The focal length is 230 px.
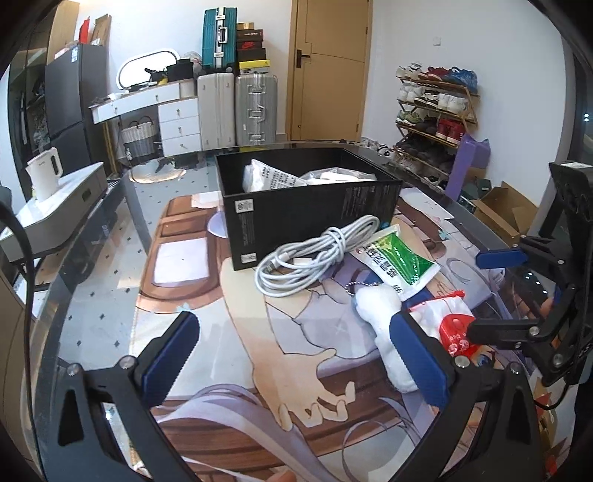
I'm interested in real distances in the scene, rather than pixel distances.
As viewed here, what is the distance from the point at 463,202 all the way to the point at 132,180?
159.0 centimetres

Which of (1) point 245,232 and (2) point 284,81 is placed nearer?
(1) point 245,232

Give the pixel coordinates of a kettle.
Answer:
(48, 178)

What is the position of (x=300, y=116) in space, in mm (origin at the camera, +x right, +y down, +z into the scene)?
(50, -1412, 2191)

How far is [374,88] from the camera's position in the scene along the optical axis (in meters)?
2.00

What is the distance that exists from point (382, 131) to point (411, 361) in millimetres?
2588

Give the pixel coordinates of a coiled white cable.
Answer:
[315, 256]

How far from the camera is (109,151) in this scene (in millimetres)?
1497

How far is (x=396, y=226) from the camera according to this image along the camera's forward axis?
24.3 centimetres

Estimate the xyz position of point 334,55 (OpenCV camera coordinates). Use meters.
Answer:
(0.423, -2.050, 1.776)

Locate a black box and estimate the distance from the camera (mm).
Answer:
(308,208), 188 mm

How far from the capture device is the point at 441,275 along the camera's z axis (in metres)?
0.21

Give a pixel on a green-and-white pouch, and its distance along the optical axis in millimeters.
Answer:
(397, 260), 209 millimeters

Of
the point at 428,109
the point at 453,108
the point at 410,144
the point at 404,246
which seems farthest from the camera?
the point at 410,144

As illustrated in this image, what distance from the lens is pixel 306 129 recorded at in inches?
90.84

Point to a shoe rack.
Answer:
[434, 111]

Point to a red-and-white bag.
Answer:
(452, 326)

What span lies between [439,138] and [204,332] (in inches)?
67.73

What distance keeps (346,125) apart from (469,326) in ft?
9.09

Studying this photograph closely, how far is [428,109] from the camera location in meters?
1.23

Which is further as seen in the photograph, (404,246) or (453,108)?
(453,108)

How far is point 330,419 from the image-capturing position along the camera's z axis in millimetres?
107

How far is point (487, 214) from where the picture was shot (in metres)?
0.88
